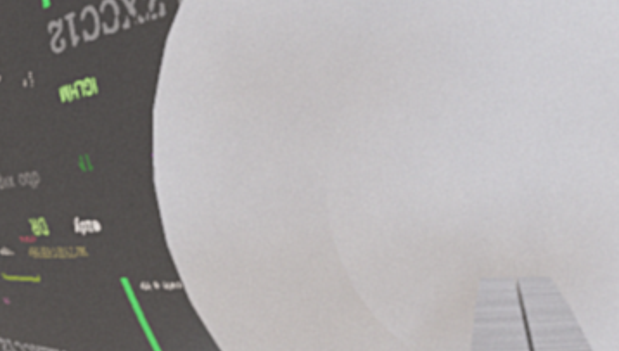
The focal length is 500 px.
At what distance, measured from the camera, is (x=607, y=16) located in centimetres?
11.1

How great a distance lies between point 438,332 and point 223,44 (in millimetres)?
116

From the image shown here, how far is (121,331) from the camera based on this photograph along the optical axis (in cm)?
22.5

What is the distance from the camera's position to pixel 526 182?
0.135m

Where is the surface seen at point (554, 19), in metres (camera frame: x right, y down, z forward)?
(0.064, -0.042, 0.117)

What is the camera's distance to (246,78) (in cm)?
14.4

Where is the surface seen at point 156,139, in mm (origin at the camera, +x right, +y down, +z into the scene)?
(-49, -10, 154)

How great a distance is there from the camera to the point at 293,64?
141mm

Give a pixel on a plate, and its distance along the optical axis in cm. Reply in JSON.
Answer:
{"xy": [535, 109], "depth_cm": 12.7}

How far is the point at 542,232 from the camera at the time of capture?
138 mm

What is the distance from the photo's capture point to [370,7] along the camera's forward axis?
0.130 metres

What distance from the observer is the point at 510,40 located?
12.3 cm
